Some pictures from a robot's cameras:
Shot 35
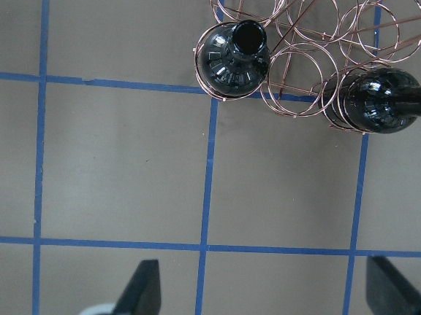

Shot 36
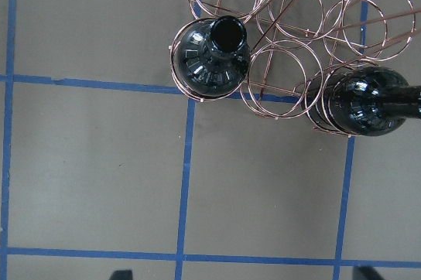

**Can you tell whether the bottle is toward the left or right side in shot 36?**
right

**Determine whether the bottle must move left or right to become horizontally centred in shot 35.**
left

